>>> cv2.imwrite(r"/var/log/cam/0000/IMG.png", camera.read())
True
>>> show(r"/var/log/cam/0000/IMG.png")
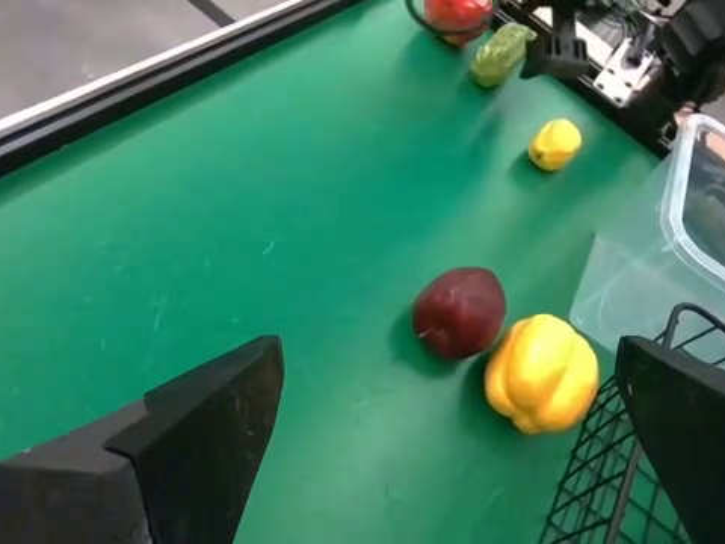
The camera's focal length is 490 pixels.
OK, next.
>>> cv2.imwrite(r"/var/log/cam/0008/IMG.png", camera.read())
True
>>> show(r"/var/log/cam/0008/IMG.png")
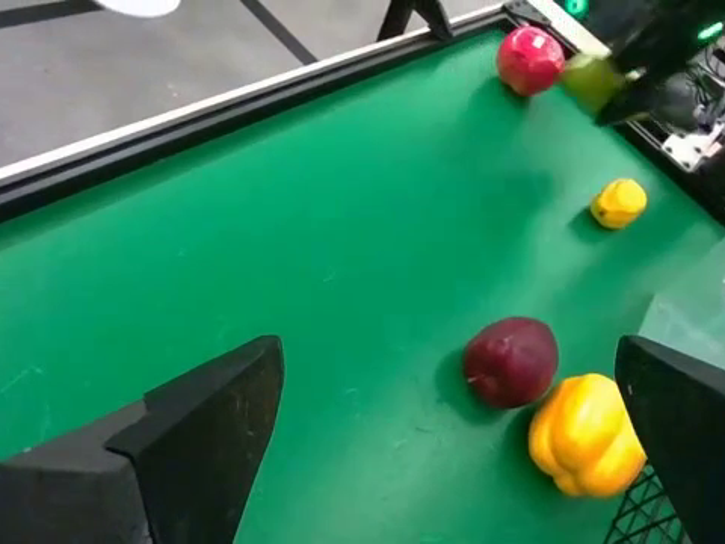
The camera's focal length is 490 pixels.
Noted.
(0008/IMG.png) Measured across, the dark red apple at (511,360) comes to 7 cm.
